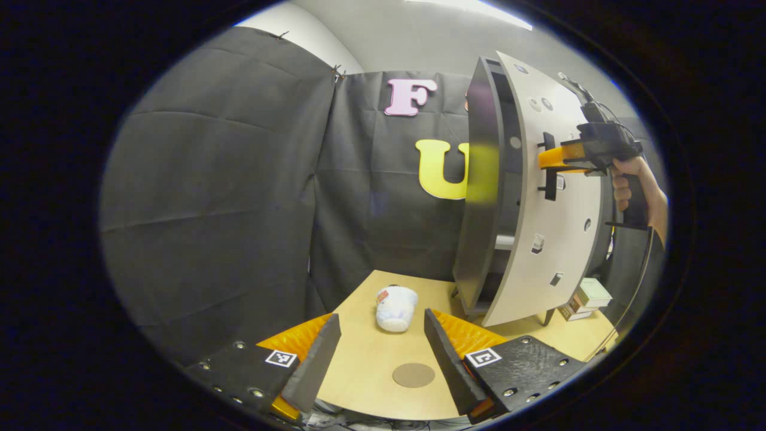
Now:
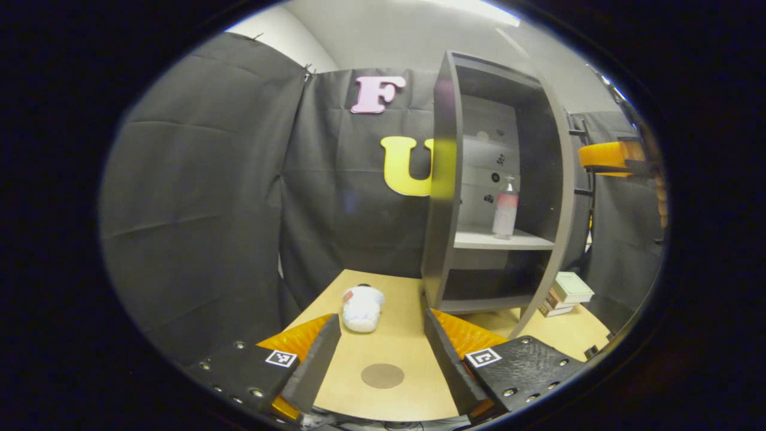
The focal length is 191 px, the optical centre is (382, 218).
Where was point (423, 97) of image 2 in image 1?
[455, 102]
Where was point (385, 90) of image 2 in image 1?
[417, 93]
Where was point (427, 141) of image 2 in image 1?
[461, 145]
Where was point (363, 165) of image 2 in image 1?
[398, 167]
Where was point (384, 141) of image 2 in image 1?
[419, 144]
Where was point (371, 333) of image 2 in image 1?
[403, 333]
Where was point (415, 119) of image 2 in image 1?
[448, 123]
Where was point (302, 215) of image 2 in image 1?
[335, 215]
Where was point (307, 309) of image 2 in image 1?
[337, 309]
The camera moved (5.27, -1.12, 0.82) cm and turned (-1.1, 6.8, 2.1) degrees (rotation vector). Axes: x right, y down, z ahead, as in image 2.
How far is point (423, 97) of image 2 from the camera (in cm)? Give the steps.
Match in image 1: (455, 102)
Lens distortion: too large to triangulate
Estimated depth ≈ 80.9 cm
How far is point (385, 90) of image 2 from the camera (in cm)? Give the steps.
Match in image 1: (417, 93)
Lens distortion: too large to triangulate
Estimated depth ≈ 82.4 cm
